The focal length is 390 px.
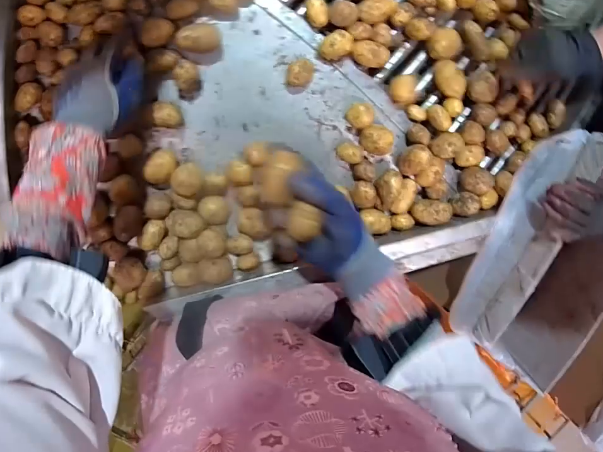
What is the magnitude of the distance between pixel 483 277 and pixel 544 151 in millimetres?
252

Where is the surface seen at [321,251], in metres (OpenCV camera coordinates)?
(0.021, 0.026, 0.408)

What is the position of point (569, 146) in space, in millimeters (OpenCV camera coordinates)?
(479, -157, 560)

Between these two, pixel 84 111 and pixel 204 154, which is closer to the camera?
pixel 84 111

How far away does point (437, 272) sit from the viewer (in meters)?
0.705

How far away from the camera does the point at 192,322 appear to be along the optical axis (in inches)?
16.29

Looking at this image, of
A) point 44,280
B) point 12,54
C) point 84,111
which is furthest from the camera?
point 12,54

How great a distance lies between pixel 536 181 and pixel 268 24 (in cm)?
48.2

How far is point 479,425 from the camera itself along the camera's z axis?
0.896 ft

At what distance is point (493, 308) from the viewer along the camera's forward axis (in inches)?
22.02

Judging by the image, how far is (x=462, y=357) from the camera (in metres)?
0.365

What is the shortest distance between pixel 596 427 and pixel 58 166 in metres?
1.436

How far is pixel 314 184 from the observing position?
0.382 m

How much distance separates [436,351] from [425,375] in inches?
1.13

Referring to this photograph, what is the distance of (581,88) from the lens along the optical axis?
0.567 m

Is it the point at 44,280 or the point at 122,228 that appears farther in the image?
the point at 122,228

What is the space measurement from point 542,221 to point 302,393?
0.532m

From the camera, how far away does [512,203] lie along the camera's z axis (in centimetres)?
56.5

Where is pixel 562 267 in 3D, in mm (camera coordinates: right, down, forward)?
(610, 69, 745)

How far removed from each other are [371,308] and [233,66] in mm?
350

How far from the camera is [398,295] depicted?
0.397 metres

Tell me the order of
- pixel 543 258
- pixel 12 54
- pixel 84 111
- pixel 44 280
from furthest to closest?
1. pixel 543 258
2. pixel 12 54
3. pixel 84 111
4. pixel 44 280
